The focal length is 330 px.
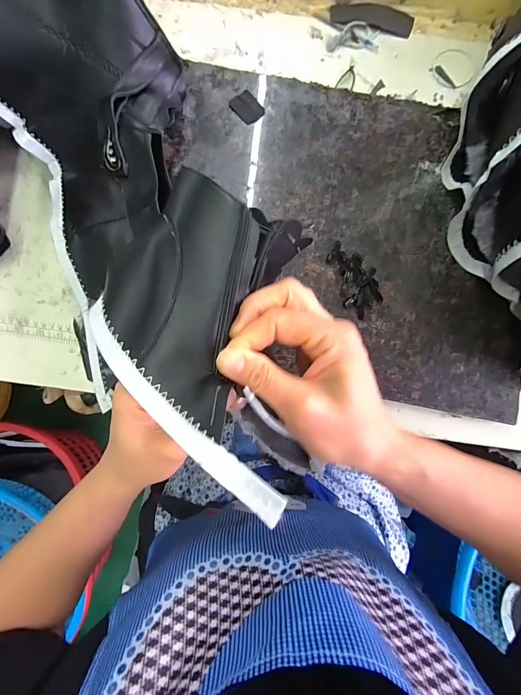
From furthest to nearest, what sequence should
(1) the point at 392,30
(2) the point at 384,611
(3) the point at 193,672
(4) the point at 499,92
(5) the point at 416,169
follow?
(1) the point at 392,30 → (5) the point at 416,169 → (4) the point at 499,92 → (2) the point at 384,611 → (3) the point at 193,672

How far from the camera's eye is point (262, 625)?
0.634ft

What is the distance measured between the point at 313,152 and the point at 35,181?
0.343m

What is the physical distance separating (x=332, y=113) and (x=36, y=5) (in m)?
0.308

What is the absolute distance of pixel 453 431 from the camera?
0.383 metres

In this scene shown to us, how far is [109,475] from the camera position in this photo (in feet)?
0.776

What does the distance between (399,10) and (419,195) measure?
0.846 ft

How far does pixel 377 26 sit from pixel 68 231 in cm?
46.4

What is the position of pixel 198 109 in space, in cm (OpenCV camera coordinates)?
(-7.4, -28.3, 39.1)

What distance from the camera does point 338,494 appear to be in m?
0.446

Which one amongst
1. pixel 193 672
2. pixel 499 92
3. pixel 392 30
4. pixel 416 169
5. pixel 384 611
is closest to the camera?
pixel 193 672

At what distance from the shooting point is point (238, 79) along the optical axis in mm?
395

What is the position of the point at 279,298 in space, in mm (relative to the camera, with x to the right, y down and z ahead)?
(12, -31, 211)

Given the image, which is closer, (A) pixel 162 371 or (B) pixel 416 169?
(A) pixel 162 371

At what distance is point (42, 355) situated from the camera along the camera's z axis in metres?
0.394

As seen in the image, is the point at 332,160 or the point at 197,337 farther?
the point at 332,160

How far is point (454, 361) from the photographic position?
1.207 ft

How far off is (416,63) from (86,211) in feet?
1.464

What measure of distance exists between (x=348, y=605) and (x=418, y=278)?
12.58 inches

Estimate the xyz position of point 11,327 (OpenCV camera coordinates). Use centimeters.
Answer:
(-29.8, -2.4, 39.4)

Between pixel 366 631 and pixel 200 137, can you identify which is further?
pixel 200 137

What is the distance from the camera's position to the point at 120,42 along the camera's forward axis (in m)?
0.356

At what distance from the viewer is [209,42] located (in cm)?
42.2
